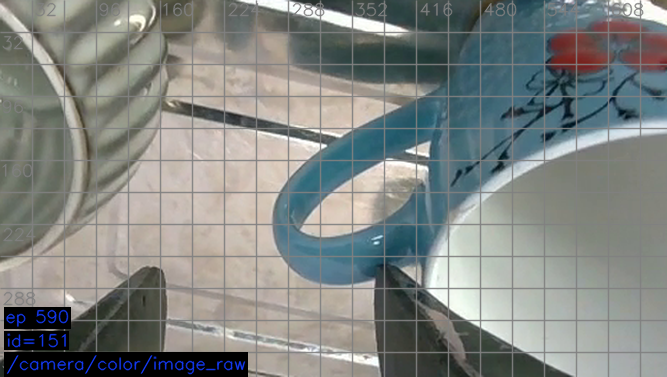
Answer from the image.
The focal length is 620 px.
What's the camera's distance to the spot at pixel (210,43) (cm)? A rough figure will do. Approx. 21 centimetres
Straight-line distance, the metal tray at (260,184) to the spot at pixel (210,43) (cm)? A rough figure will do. Approx. 6 centimetres
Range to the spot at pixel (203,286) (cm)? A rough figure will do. Approx. 26 centimetres
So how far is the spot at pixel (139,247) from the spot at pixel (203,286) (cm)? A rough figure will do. Approx. 3 centimetres
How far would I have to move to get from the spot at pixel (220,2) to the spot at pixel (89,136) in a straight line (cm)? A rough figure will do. Approx. 8 centimetres
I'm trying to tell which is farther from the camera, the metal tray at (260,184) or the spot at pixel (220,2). The metal tray at (260,184)
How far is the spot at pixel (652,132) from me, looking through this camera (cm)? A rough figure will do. Approx. 11 centimetres
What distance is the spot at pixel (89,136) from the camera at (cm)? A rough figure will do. Approx. 14 centimetres
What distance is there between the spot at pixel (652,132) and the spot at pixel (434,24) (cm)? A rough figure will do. Approx. 11 centimetres
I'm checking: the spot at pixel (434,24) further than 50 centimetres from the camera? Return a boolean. False
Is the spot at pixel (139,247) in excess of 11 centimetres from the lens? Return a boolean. True
